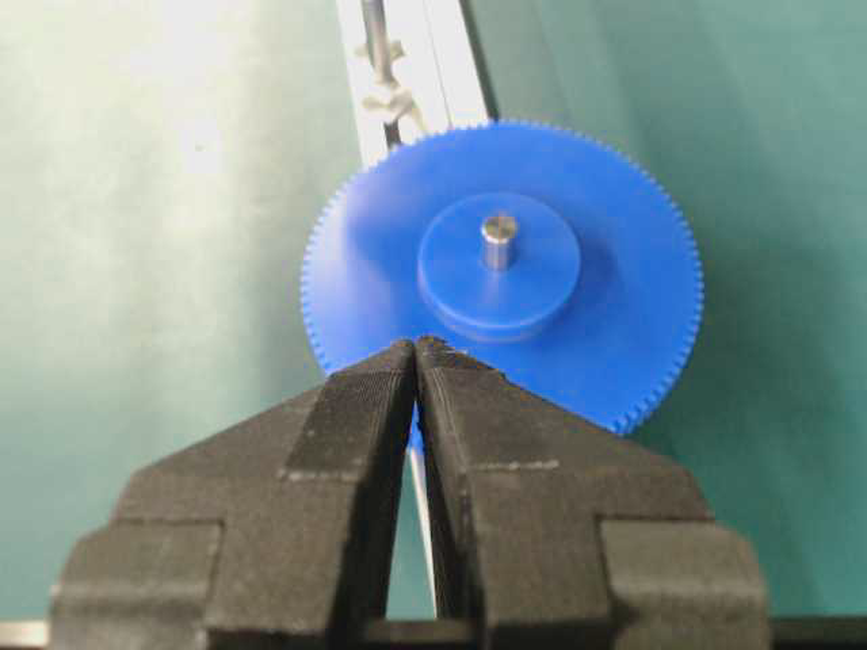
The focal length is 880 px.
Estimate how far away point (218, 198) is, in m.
0.428
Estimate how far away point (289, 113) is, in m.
0.451
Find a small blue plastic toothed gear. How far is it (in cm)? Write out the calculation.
Pixel: (588, 321)
Endpoints: (317, 223), (700, 305)
Span in pixels = √((700 - 317)² + (305 - 223)²) = 392 px
Physical span ≈ 15.0 cm
Depth = focal length · physical span / span in pixels = 880 · 15.0 / 392 = 33.7 cm
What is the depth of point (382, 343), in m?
0.325
